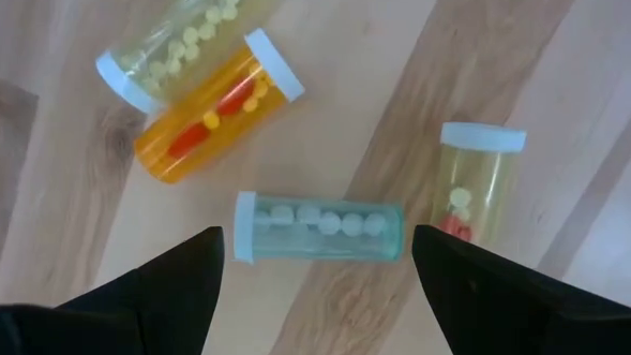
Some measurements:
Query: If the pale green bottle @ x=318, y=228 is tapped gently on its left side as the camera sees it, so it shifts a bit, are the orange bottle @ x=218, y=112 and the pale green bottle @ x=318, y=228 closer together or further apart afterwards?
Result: further apart
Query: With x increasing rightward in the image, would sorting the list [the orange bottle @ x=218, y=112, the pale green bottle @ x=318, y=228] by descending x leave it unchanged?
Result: no
